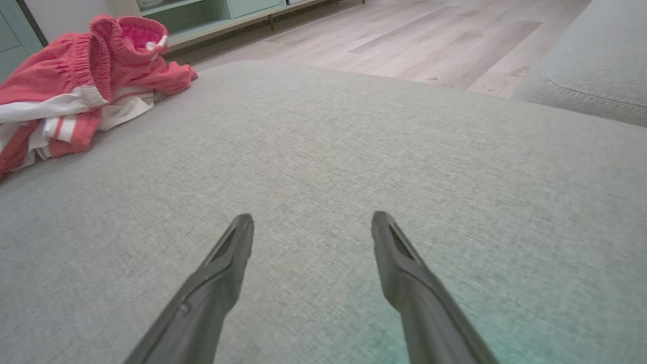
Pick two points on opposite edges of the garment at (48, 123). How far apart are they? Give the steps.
Actual size: about 8.5 cm
Edge pixels: (16, 70), (66, 153)
Size in the image = sqrt((66 - 16)^2 + (153 - 70)^2) = 97 px
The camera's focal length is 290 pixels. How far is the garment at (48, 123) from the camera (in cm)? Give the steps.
Depth = focal length * actual size / size in the image = 290 * 8.5 / 97 = 25.4 cm
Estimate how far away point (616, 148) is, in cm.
17.1
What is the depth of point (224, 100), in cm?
31.1
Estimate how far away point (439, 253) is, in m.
0.13
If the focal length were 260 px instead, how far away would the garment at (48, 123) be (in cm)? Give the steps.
Depth = focal length * actual size / size in the image = 260 * 8.5 / 97 = 22.8 cm
